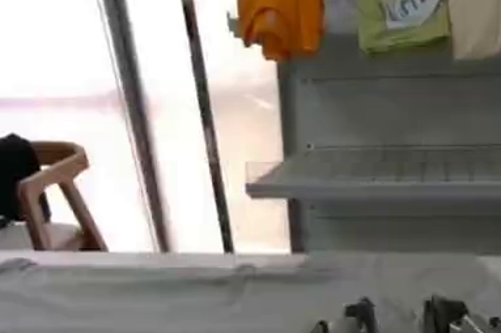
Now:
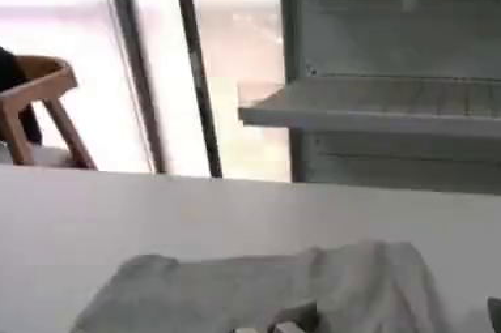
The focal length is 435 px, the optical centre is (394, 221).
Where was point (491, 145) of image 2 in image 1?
[471, 202]
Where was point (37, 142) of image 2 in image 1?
[47, 220]
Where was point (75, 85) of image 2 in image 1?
[87, 166]
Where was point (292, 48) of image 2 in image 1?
[289, 127]
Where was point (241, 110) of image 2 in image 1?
[248, 185]
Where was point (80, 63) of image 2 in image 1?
[91, 146]
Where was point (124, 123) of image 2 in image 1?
[130, 198]
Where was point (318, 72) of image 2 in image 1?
[313, 145]
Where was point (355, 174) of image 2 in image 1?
[349, 234]
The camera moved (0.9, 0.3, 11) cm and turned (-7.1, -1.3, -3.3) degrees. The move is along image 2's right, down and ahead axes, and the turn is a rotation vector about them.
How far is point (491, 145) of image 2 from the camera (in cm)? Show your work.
Same point in image 1: (471, 202)
Lens distortion: small
With the camera's turn undone = (471, 202) rotated by (7.1, 1.3, 3.3) degrees = (485, 152)
Shift in y = 152 - 145 = 7 px, too small to triangulate
Depth: about 120.2 cm
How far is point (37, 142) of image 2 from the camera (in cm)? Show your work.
Same point in image 1: (47, 220)
Lens distortion: too large to triangulate
Depth: about 155.6 cm
